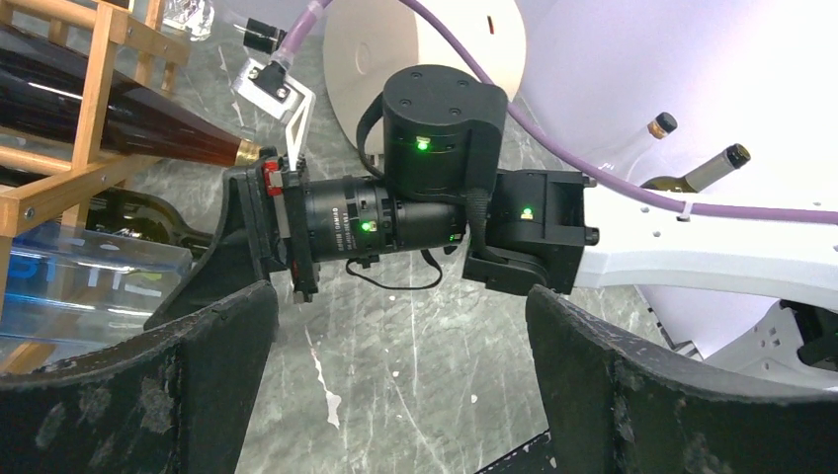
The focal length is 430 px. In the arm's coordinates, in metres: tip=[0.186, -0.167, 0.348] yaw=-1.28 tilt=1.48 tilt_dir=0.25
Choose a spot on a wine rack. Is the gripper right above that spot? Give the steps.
Wine rack: at (56, 197)
Where the gripper would land: (250, 433)
Offset right in the image ≈ -0.155 m
Offset up in the image ≈ 0.082 m
Image right, in the arm's axes = (cos(yaw), sin(yaw)) = (cos(-1.28), sin(-1.28)) = (0.287, -0.958)
Image up, in the arm's axes = (-sin(yaw), cos(yaw)) = (0.958, 0.287)
Move = offset right × image right + offset up × image up = -0.155 × (0.287, -0.958) + 0.082 × (0.958, 0.287) = (0.034, 0.172) m
Target = tip + move = (0.186, -0.167) + (0.034, 0.172) = (0.220, 0.005) m
Distance to move = √(0.034² + 0.172²) = 0.175 m
Lined up (within 0.02 m)? 0.175 ≥ 0.02, so no
